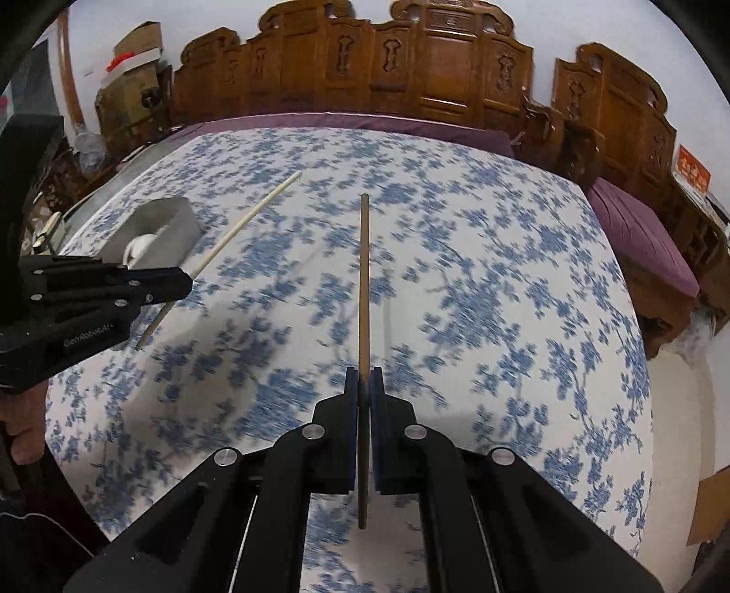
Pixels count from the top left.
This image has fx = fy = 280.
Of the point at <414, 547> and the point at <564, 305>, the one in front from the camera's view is the point at <414, 547>.
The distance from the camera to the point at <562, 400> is 18.9 centimetres.
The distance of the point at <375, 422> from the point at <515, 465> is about 4.7 centimetres.
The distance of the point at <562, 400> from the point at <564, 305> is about 11.3 centimetres.
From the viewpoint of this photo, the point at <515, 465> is 6.0 centimetres away.
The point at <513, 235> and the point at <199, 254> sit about 40.1 centimetres from each other.
